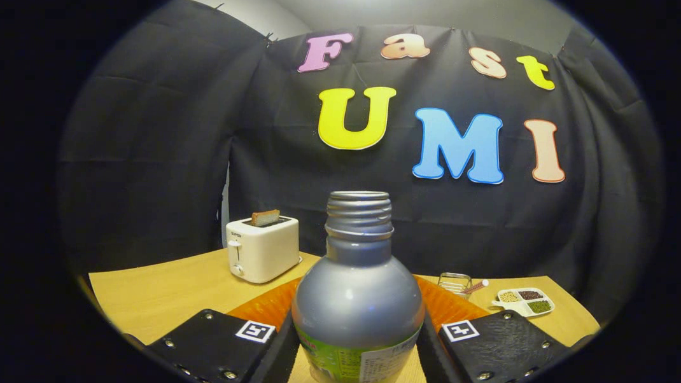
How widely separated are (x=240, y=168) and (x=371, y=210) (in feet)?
3.194

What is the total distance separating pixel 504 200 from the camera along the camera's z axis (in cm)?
54.2

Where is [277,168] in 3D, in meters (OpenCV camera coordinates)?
(-0.266, -0.113, 0.852)

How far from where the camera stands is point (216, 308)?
294 millimetres

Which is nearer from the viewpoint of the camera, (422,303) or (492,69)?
(422,303)

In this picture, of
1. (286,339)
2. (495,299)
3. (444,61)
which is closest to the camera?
(286,339)

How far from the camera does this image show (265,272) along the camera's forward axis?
44.9 centimetres

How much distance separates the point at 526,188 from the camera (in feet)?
1.672

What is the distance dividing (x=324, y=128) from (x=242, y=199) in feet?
1.735

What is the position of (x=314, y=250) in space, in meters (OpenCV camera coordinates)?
(-0.102, 0.261, 0.768)

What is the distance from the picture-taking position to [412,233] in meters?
0.650

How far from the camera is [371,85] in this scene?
0.729m

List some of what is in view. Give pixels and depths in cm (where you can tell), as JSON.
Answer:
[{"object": "orange ribbed coaster", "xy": [261, 307], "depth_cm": 9.0}, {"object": "wooden table", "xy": [160, 292]}, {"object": "small clear cup", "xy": [455, 283]}, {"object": "grey bottle", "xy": [357, 301], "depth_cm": 7.2}, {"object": "white toaster", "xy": [261, 249], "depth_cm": 44.6}]

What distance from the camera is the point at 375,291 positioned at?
7.5 cm

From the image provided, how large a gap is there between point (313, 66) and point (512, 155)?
0.966 meters

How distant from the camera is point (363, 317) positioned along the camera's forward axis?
0.224ft

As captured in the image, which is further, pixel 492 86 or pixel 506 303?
pixel 492 86

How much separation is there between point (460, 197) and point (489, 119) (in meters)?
0.356
